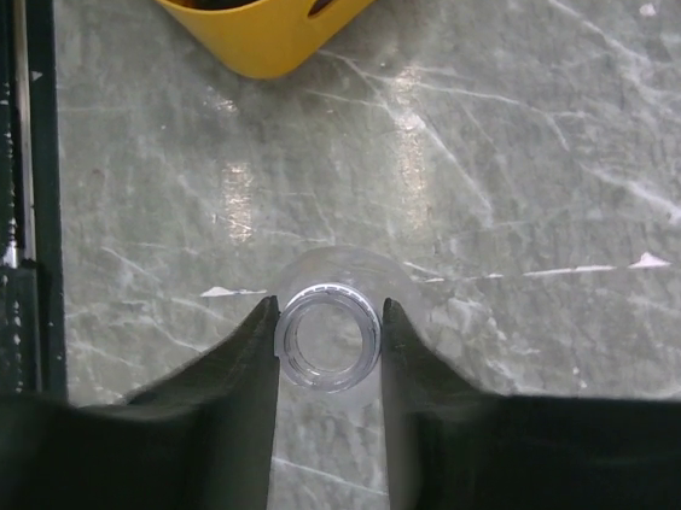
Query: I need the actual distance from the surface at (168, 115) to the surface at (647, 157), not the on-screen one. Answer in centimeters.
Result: 34.1
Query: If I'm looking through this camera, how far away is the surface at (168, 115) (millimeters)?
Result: 346
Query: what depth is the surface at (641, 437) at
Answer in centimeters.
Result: 3.1
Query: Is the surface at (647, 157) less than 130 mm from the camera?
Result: No
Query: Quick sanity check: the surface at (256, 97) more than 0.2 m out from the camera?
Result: Yes
